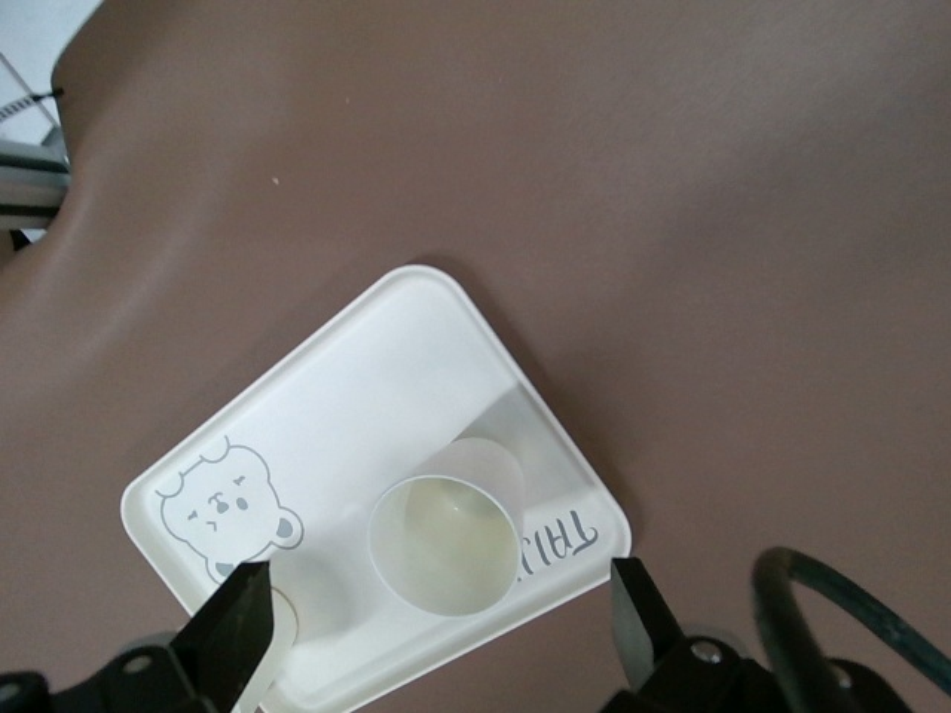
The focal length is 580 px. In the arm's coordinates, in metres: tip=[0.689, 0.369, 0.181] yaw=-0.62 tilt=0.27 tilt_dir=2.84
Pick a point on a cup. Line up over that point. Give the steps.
Cup: pixel (448, 526)
Spot straight below the gripper: (534, 402)
Error right in the image ~ -0.047 m
Error up in the image ~ -0.072 m
Image right, in the arm's axes = (cos(yaw), sin(yaw)) = (cos(-0.62), sin(-0.62)) = (0.814, -0.581)
Image up, in the arm's axes = (-sin(yaw), cos(yaw)) = (0.581, 0.814)
Move = error right * image right + error up * image up = -0.047 * (0.814, -0.581) + (-0.072) * (0.581, 0.814) = (-0.080, -0.031) m
Goal = tip + move = (0.689, 0.369) + (-0.080, -0.031) = (0.609, 0.338) m
Length of the move = sqrt((-0.080)**2 + (-0.031)**2) = 0.086 m
Lined up before the move (within 0.02 m)? 0.086 >= 0.02, so no
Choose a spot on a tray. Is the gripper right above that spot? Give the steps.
Tray: pixel (278, 482)
Spot straight below the gripper: (534, 402)
Error right in the image ~ -0.174 m
Error up in the image ~ -0.065 m
Image right, in the arm's axes = (cos(yaw), sin(yaw)) = (cos(-0.62), sin(-0.62)) = (0.814, -0.581)
Image up, in the arm's axes = (-sin(yaw), cos(yaw)) = (0.581, 0.814)
Move = error right * image right + error up * image up = -0.174 * (0.814, -0.581) + (-0.065) * (0.581, 0.814) = (-0.179, 0.048) m
Goal = tip + move = (0.689, 0.369) + (-0.179, 0.048) = (0.510, 0.417) m
Length of the move = sqrt((-0.179)**2 + 0.048**2) = 0.185 m
Lined up (within 0.02 m)? 0.185 >= 0.02, so no
